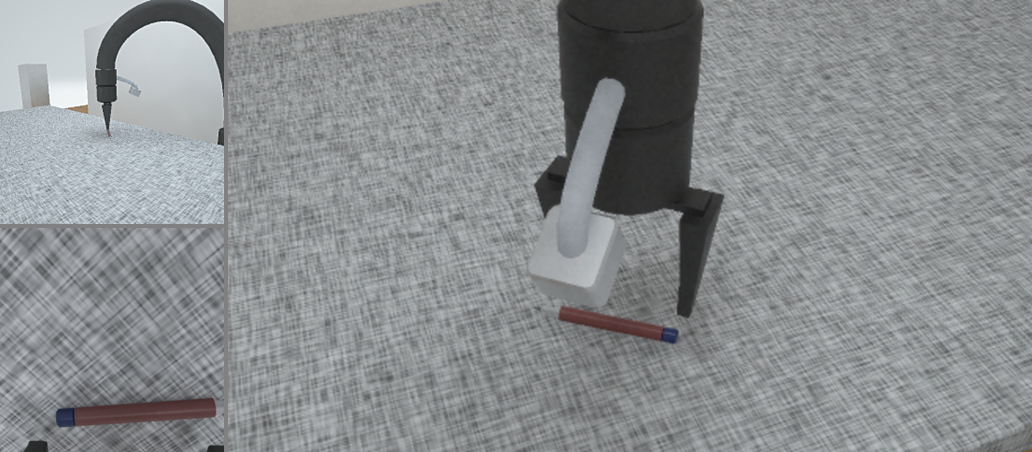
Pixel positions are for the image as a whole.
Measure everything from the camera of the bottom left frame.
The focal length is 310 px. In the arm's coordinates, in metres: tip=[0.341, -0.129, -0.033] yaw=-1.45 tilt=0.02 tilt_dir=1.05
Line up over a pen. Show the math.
Pen: pixel (145, 412)
Going straight down, the gripper lands at: (123, 421)
Gap right in the picture ≈ 0.011 m
Gap up in the picture ≈ 0.005 m
Picture right, in the arm's axes = (cos(yaw), sin(yaw)) = (cos(-1.45), sin(-1.45)) = (0.121, -0.993)
Picture up, in the arm's axes = (-sin(yaw), cos(yaw)) = (0.993, 0.121)
Move = gap right * picture right + gap up * picture up = 0.011 * (0.121, -0.993) + 0.005 * (0.993, 0.121) = (0.006, -0.010) m
Goal = tip + move = (0.341, -0.129) + (0.006, -0.010) = (0.347, -0.139) m
Distance to move = sqrt(0.006^2 + (-0.010)^2) = 0.012 m
Lined up before the move (within 0.02 m)? 0.012 < 0.02, so yes
